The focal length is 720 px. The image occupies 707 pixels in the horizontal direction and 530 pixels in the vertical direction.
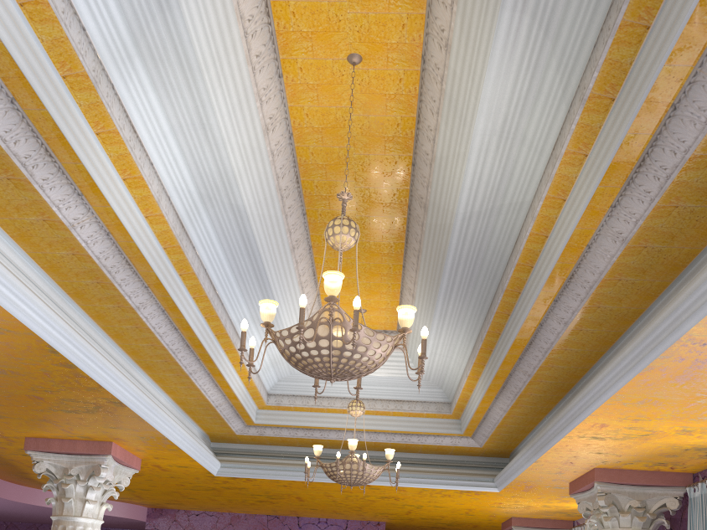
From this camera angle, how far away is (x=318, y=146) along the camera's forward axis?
228 inches

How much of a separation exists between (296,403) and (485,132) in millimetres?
5559

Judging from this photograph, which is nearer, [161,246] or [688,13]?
[688,13]

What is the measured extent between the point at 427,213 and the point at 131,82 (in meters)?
2.59

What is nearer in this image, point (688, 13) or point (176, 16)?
point (688, 13)

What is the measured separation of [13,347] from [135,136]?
5.82 ft

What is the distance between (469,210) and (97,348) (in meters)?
3.11

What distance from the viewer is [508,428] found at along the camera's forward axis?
8.55m

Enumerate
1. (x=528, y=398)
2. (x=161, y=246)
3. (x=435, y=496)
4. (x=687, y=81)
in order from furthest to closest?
1. (x=435, y=496)
2. (x=528, y=398)
3. (x=161, y=246)
4. (x=687, y=81)

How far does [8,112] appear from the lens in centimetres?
380

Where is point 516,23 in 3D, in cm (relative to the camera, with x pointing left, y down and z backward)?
(-79, -112, -399)

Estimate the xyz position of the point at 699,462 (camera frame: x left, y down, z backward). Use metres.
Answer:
(-3.53, 1.97, -7.17)

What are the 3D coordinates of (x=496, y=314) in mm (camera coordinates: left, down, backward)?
(-1219, 423, -6295)

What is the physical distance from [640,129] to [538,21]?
0.73m

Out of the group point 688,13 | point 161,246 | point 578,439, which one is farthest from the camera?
point 578,439

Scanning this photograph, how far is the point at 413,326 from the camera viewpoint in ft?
26.9

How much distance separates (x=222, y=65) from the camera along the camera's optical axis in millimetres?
4542

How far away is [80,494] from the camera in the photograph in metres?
7.97

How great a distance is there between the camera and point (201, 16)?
13.7ft

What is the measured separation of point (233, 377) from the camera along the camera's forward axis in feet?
26.4

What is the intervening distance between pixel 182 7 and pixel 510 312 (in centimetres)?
346

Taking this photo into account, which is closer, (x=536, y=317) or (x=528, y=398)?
(x=536, y=317)

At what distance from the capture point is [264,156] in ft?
18.1
